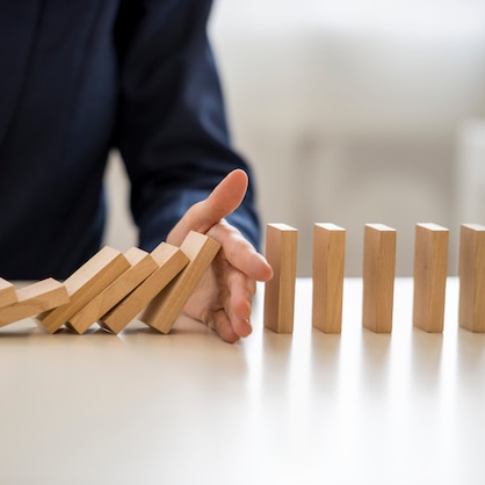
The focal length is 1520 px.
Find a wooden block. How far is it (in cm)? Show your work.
Location: (328, 276)
Opposite edges: (327, 332), (328, 224)
Span in pixels = √((328 - 327)² + (332 - 224)²) = 108 px
Actual span ≈ 7.6 cm
Distance from the camera = focal length × actual span / span in pixels = 1520 × 7.6 / 108 = 107.0 cm
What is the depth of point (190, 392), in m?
0.929
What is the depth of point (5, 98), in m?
1.394
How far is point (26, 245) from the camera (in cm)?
148.4
